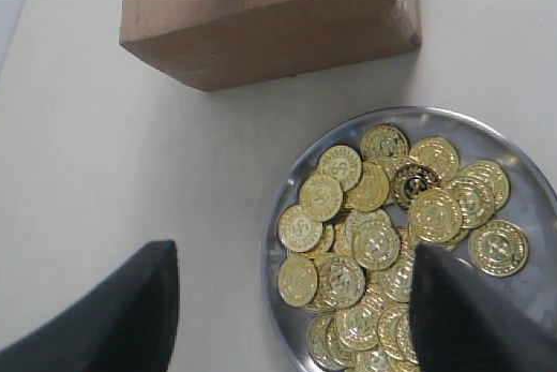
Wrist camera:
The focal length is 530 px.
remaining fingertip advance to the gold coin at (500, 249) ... 17.9 cm
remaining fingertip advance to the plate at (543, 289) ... 15.9 cm
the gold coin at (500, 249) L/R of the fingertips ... right
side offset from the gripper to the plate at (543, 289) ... 14.3 cm right
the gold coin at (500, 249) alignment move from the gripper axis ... 12.4 cm right; 10.4 cm down
